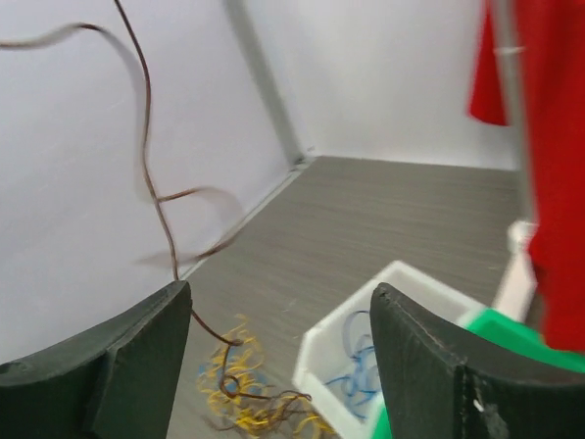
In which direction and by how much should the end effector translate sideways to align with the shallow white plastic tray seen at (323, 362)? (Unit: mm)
right: 46 millimetres
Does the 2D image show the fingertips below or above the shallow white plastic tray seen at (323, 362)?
above
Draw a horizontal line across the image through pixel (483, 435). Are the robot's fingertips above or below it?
above
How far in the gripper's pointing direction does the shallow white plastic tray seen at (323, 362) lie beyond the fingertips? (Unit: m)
0.119 metres
